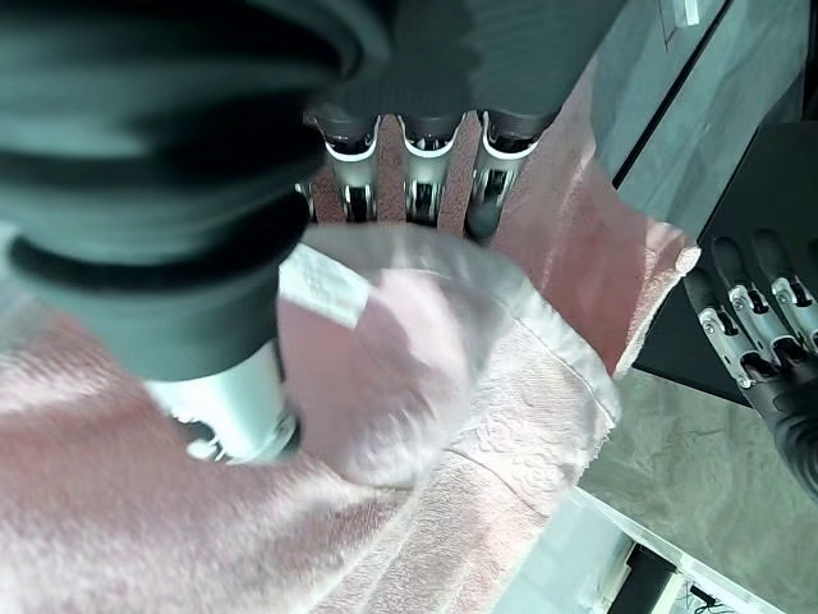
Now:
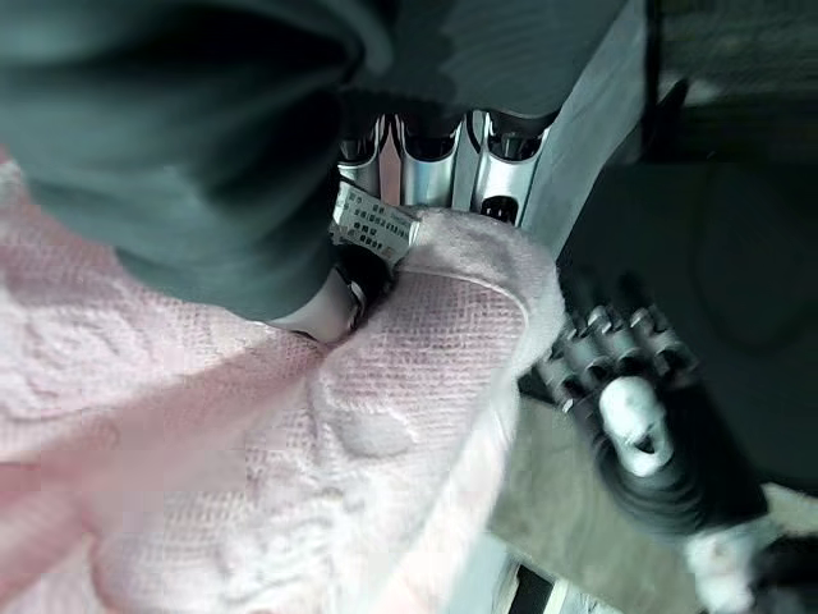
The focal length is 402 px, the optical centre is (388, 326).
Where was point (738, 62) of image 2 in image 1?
out of view
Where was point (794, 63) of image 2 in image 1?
out of view
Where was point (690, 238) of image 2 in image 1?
out of view
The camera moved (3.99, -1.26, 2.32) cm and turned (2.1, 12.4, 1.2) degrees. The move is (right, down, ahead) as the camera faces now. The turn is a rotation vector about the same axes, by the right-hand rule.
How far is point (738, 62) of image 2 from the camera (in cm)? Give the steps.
Match in image 1: out of view, so can't triangulate
Depth by eye ≈ 62.1 cm
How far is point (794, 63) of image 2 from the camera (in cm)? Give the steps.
Match in image 1: out of view, so can't triangulate
Depth by eye ≈ 58.4 cm
